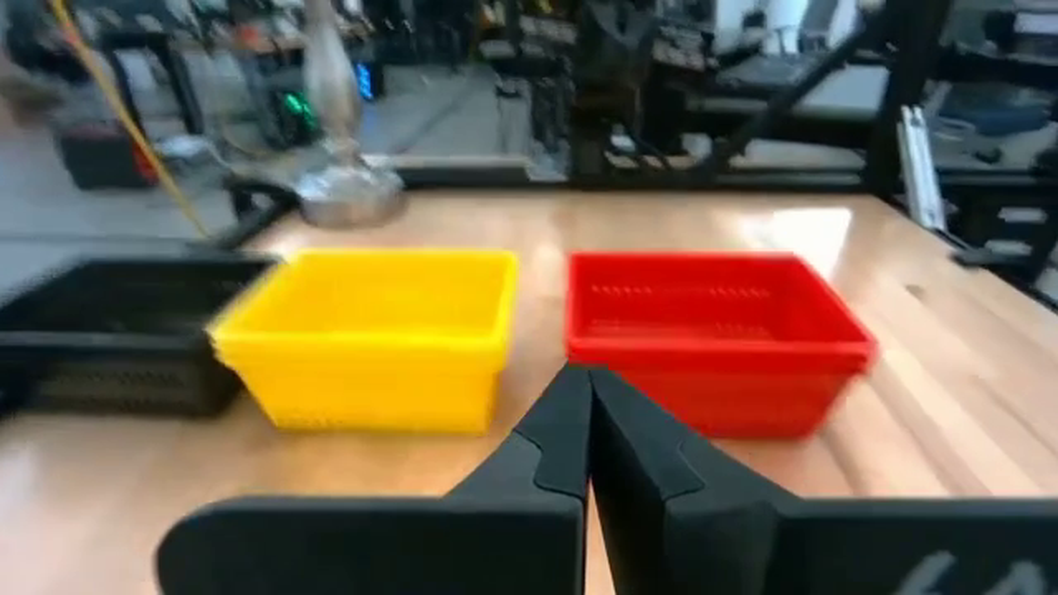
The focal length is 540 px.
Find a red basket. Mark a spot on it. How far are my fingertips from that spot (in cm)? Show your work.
Where the fingertips would meet: pixel (583, 395), depth ≈ 11.0 cm
Red basket: pixel (724, 329), depth ≈ 36.4 cm
Ahead = object depth - fingertip depth = 36.4 - 11.0 = 25.4 cm
Right of the fingertips ≈ 12.0 cm
Down from the fingertips ≈ 0.0 cm
Total distance = √(ahead² + right² + down²) = √(25.4² + 12.0² + 0.0²) = 28.1 cm
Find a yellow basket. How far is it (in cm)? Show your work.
Position in the image: (361, 341)
Edges: (212, 336), (508, 342)
Apparent span = √((508 - 212)² + (342 - 336)²) = 296 px
True span ≈ 14.9 cm
Distance from the camera = focal length × true span / apparent span = 540 × 14.9 / 296 = 27.2 cm
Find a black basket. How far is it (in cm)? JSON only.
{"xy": [104, 341], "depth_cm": 28.4}
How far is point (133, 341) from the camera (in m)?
0.284
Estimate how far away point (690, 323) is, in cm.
36.6
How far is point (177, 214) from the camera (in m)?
2.996
